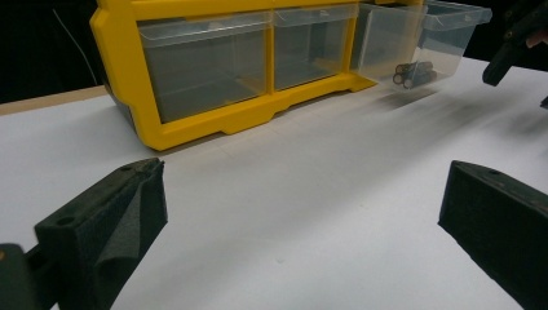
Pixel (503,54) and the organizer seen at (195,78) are 305 mm apart.
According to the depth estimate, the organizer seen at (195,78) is 234 mm from the camera.
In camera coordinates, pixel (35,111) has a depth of 314 mm.
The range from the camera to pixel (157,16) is 187 mm.
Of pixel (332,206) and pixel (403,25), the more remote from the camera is pixel (403,25).
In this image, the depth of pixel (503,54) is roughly 283 mm.
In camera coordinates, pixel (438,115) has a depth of 325 mm.
